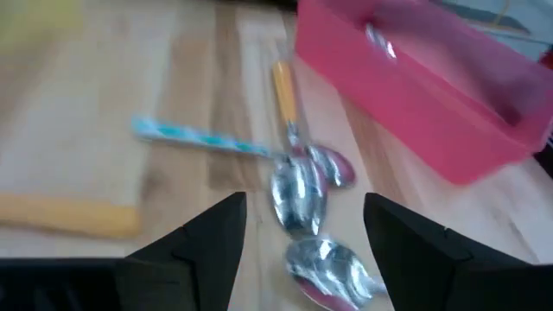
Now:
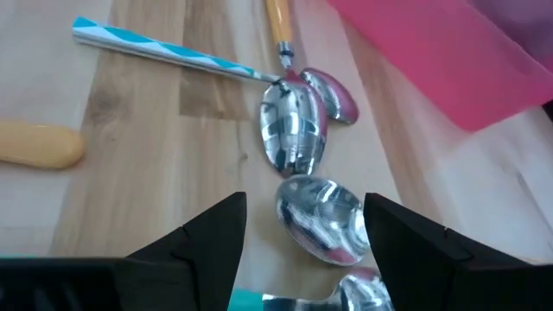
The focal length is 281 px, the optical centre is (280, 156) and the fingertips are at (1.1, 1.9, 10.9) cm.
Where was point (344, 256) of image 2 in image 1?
[343, 305]
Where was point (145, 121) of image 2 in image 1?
[182, 196]
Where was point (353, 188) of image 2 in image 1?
[353, 243]
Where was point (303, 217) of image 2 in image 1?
[307, 272]
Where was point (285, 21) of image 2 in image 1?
[291, 102]
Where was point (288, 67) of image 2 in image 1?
[294, 144]
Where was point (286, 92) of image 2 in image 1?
[293, 166]
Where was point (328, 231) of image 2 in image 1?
[328, 283]
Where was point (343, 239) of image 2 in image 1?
[342, 291]
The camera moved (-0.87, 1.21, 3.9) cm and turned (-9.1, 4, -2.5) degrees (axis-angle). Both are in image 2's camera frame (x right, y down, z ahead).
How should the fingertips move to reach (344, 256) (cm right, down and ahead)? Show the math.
Match in image 1: (343, 305)
Lens distortion: small
With the camera's turn undone = (343, 305) rotated by (9.1, -4, 2.5) degrees = (314, 252)
Shift in x = 314 - 344 = -30 px
Pixels from centre = 314 - 280 = 34 px
Depth = (focal length * move right - pixels from centre * move ahead) / shift = (281 * (-0.87) - 34 * 3.9) / (-30) = (-244.47 - 132.6) / (-30) = -377.07 / (-30) = 12.6 cm
Right of the camera = (x - centre x) * depth / focal length = (344 - 280) * 12.6 / 281 = 2.9 cm
Down from the camera = (y - centre y) * depth / focal length = (256 - 156) * 12.6 / 281 = 4.5 cm
From the fingertips = (right, down, depth) - fingertips = (2.9, 4.5, 12.6) - (1.1, 1.9, 10.9) = (1.8, 2.6, 1.7) cm
Would closing now pinch that exact spot? no
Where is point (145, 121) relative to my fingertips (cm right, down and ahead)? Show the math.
Match in image 1: (182, 196)
Lens distortion: small
With the camera's turn undone = (182, 196) rotated by (9.1, -4, 2.5) degrees = (160, 147)
Shift in y = 147 - 121 = 26 px
Pixels from centre = 147 - 156 = -9 px
Depth = (focal length * move down - pixels from centre * move ahead) / shift = (281 * 1.21 - (-9) * 3.9) / 26 = (340.01 - (-35.1)) / 26 = 375.11 / 26 = 14.4 cm
Right of the camera = (x - centre x) * depth / focal length = (145 - 280) * 14.4 / 281 = -6.9 cm
Down from the camera = (y - centre y) * depth / focal length = (121 - 156) * 14.4 / 281 = -1.8 cm
From the fingertips = (right, down, depth) - fingertips = (-6.9, -1.8, 14.4) - (1.1, 1.9, 10.9) = (-8.0, -3.7, 3.5) cm
Would closing now pinch that exact spot? no
